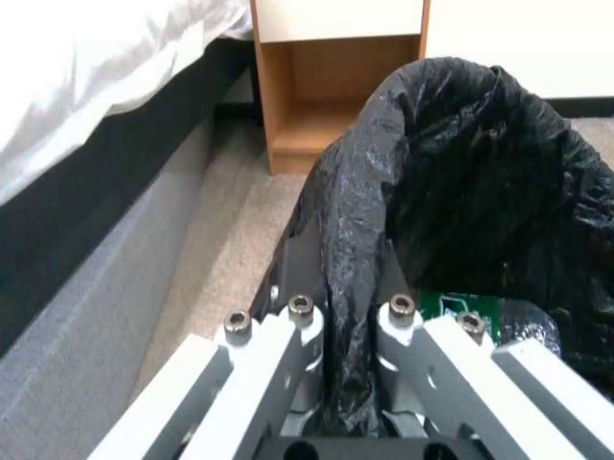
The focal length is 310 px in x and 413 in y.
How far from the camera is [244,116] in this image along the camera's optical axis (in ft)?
3.83

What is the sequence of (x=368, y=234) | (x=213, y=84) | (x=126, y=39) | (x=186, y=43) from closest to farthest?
(x=368, y=234), (x=126, y=39), (x=186, y=43), (x=213, y=84)

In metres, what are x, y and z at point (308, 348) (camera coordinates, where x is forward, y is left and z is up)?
(0.090, 0.000, -0.025)

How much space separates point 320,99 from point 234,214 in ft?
1.49

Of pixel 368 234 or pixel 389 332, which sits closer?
pixel 389 332

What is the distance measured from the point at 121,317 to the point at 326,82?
811mm

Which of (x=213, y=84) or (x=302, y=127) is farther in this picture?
(x=302, y=127)

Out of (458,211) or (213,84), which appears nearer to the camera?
(458,211)

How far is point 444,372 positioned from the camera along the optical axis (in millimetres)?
73

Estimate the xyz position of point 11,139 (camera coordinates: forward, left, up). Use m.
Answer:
(0.261, 0.251, 0.058)

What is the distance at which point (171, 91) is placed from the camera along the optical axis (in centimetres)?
53.2

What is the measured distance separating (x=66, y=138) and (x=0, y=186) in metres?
0.07

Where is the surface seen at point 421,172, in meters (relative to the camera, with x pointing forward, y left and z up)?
(0.179, -0.064, 0.026)

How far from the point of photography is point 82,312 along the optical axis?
15.27 inches

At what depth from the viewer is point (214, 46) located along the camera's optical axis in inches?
25.78

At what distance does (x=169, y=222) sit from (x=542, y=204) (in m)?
0.61

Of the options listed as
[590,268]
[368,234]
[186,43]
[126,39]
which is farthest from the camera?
[186,43]

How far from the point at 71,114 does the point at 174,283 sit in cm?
36.9

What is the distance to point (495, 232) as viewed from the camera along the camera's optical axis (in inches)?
8.30

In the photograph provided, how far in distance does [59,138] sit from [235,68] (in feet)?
1.85

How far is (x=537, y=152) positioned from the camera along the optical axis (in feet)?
0.60

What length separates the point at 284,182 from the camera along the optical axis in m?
0.86

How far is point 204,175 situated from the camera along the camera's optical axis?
0.91m
